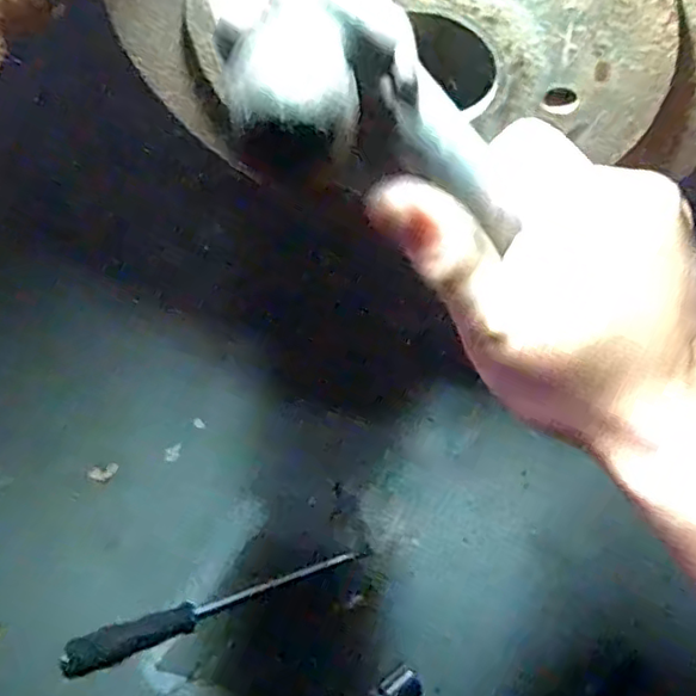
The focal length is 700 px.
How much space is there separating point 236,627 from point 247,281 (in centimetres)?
35.8

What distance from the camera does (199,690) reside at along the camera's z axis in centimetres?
66.4

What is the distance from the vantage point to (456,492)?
0.718m

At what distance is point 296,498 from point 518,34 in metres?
0.550

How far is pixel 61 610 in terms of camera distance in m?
0.702

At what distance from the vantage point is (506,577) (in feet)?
2.202

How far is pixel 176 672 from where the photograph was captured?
0.665 m

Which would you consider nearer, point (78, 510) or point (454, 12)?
point (454, 12)

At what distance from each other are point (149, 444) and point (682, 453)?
62.8cm

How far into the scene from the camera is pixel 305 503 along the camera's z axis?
72.1 centimetres

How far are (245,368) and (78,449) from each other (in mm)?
190

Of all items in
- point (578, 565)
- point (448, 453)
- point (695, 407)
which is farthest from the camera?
point (448, 453)

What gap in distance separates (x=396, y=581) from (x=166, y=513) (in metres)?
0.248

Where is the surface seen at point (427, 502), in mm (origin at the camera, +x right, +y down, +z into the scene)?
(84, 160, 716)

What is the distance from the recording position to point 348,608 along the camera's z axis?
68.6 cm

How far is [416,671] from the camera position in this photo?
652 mm

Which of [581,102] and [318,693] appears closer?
[581,102]

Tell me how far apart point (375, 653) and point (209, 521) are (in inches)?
8.37

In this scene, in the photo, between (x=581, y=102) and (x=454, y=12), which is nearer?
(x=454, y=12)

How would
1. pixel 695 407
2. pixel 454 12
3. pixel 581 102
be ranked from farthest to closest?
pixel 581 102
pixel 454 12
pixel 695 407

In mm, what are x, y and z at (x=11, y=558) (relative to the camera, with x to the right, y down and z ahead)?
(-330, 209, 714)

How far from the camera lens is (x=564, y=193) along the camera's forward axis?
0.223 meters

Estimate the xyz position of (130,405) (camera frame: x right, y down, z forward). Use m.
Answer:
(-0.228, 0.062, 0.763)
